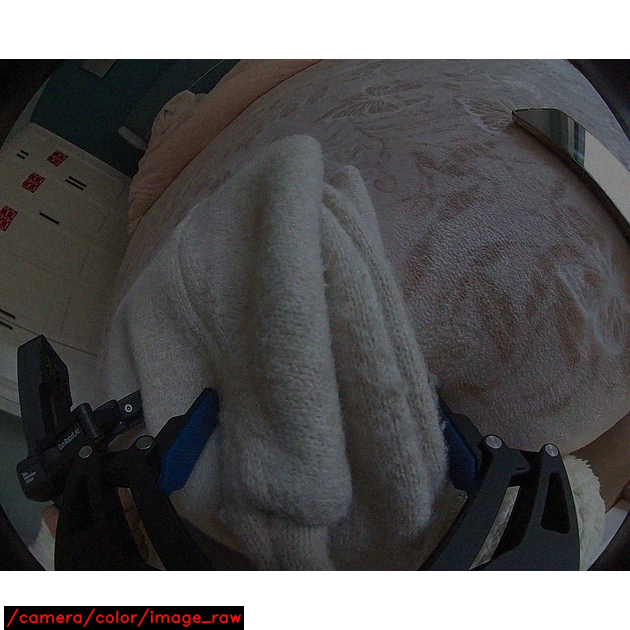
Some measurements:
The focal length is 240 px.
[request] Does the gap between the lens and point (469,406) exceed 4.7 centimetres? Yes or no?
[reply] Yes
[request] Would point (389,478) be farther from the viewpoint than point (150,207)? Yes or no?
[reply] No
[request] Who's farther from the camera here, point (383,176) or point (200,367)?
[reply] point (383,176)
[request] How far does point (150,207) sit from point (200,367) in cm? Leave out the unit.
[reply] 113.4
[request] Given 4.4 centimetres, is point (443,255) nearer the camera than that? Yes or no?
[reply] No
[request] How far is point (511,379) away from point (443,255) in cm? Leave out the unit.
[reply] 6.6
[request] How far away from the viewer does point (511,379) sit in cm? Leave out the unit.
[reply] 7.4
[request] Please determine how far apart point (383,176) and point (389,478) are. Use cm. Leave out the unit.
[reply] 17.4
